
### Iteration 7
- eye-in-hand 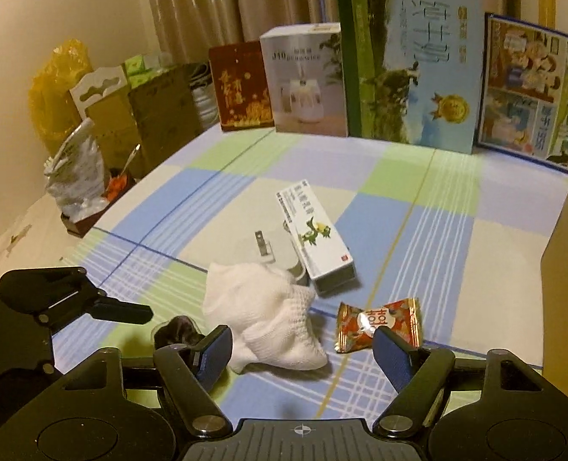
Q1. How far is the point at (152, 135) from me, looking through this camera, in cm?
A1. 109.0

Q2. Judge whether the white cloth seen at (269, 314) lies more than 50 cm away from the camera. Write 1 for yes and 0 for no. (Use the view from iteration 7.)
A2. 0


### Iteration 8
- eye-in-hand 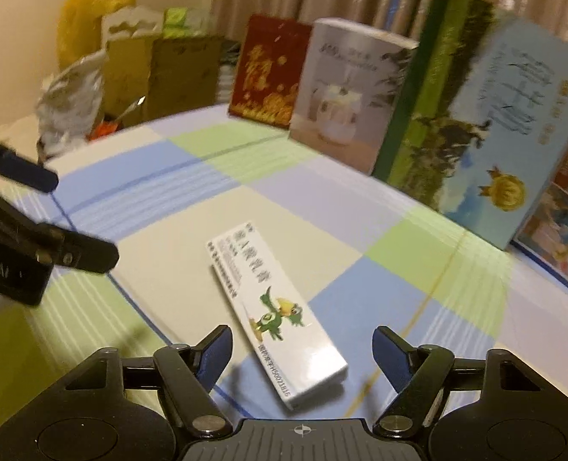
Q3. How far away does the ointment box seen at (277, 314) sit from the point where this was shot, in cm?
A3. 16.9

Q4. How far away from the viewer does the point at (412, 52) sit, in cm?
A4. 29.8

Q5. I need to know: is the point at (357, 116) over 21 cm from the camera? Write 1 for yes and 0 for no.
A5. 1

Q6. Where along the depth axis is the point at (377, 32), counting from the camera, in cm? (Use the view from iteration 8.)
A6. 33.0

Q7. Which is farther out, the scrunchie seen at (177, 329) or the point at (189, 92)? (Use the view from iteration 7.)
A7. point at (189, 92)


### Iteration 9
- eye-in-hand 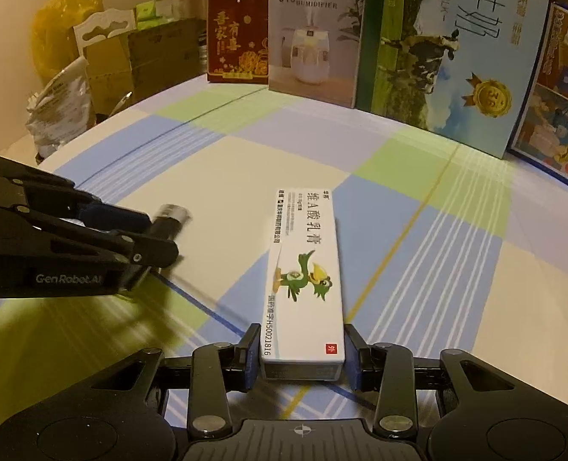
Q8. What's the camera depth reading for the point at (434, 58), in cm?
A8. 29.2

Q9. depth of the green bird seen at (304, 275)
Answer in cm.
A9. 14.4

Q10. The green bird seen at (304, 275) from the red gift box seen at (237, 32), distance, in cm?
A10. 41.7

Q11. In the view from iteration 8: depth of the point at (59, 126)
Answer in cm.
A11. 80.2

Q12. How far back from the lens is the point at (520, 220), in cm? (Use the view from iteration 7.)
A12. 30.1

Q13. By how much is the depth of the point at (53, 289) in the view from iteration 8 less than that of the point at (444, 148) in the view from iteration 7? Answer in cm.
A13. 25.0

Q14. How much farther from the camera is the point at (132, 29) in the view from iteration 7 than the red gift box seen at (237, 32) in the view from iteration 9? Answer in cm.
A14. 105.0

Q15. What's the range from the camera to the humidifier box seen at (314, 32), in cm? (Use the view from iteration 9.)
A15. 34.7

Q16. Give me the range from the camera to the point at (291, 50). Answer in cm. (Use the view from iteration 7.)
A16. 43.8

